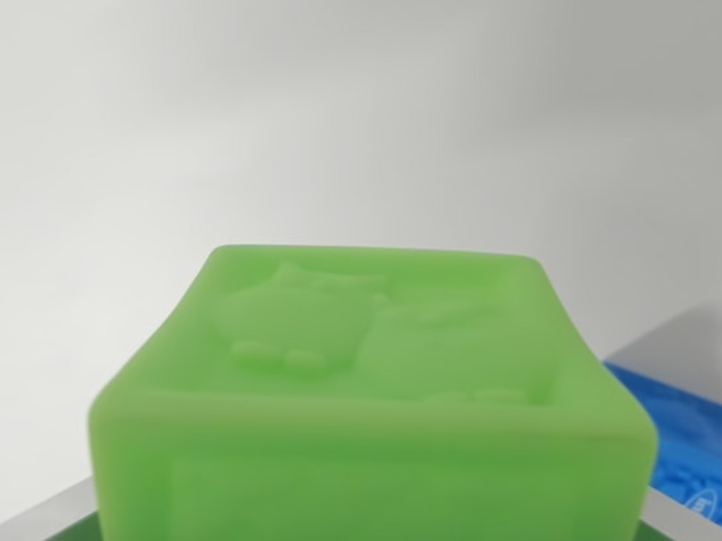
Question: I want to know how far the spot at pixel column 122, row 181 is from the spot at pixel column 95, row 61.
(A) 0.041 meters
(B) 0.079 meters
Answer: A

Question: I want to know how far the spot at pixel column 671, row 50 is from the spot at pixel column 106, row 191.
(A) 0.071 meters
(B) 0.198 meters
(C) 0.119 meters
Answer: B

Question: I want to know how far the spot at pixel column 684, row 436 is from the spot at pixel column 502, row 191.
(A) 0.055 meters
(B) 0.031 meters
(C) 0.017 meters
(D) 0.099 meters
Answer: D

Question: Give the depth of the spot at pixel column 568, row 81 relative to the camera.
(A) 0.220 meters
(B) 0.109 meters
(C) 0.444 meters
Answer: A

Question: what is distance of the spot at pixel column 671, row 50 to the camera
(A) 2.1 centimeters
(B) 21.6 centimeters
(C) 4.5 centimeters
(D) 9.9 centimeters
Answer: B

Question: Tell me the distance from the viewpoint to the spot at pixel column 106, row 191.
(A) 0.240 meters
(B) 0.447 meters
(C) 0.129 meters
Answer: A

